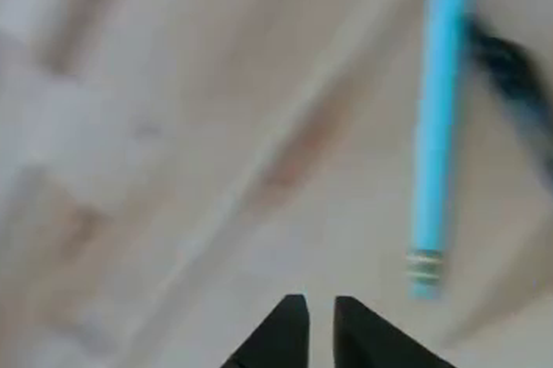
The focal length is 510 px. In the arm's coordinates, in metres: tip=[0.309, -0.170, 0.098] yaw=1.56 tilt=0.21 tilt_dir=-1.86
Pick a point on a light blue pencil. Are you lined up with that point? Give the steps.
Light blue pencil: pixel (427, 276)
Going straight down, the gripper lands at: (355, 213)
Gap right in the picture ~ 0.029 m
Gap up in the picture ~ -0.025 m
Picture right, in the arm's axes = (cos(yaw), sin(yaw)) = (cos(1.56), sin(1.56)) = (0.011, 1.000)
Picture up, in the arm's axes = (-sin(yaw), cos(yaw)) = (-1.000, 0.011)
Move = gap right * picture right + gap up * picture up = 0.029 * (0.011, 1.000) + (-0.025) * (-1.000, 0.011) = (0.025, 0.029) m
Goal = tip + move = (0.309, -0.170) + (0.025, 0.029) = (0.334, -0.141) m
Length of the move = sqrt(0.025**2 + 0.029**2) = 0.038 m
Lined up (within 0.02 m)? 0.038 >= 0.02, so no
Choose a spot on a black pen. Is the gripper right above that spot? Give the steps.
Black pen: pixel (503, 60)
Going straight down, the gripper lands at: (355, 213)
Gap right in the picture ~ 0.047 m
Gap up in the picture ~ 0.058 m
Picture right, in the arm's axes = (cos(yaw), sin(yaw)) = (cos(1.56), sin(1.56)) = (0.011, 1.000)
Picture up, in the arm's axes = (-sin(yaw), cos(yaw)) = (-1.000, 0.011)
Move = gap right * picture right + gap up * picture up = 0.047 * (0.011, 1.000) + 0.058 * (-1.000, 0.011) = (-0.057, 0.048) m
Goal = tip + move = (0.309, -0.170) + (-0.057, 0.048) = (0.252, -0.122) m
Length of the move = sqrt((-0.057)**2 + 0.048**2) = 0.075 m
Lined up (within 0.02 m)? 0.075 >= 0.02, so no
